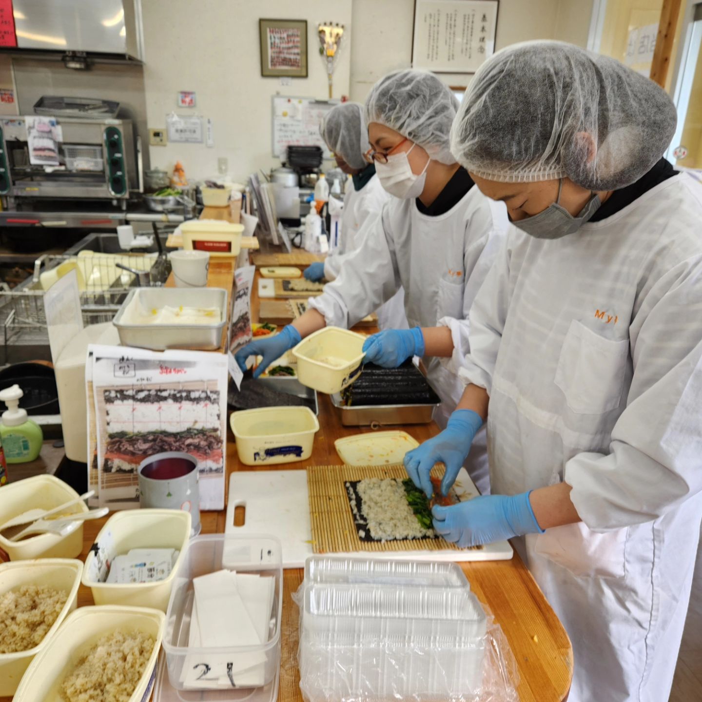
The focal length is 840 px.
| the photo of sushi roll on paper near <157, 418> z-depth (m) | 1.3 |
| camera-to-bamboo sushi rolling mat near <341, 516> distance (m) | 1.4 |
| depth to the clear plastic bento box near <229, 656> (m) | 1.1 |
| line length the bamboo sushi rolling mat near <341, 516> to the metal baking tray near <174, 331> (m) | 0.4 |
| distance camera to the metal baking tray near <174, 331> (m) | 1.3 |
